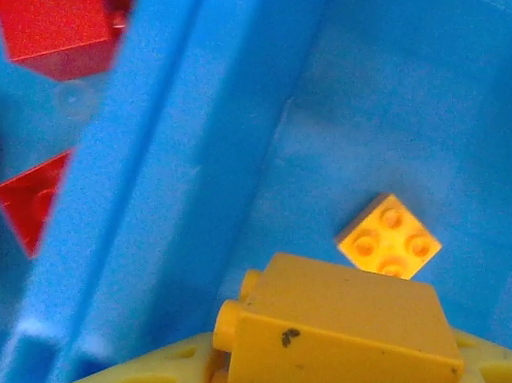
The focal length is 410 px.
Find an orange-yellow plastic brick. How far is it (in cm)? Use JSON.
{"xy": [347, 357], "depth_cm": 6.4}
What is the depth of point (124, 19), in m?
0.151
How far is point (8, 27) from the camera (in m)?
0.143
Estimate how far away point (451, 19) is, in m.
0.180
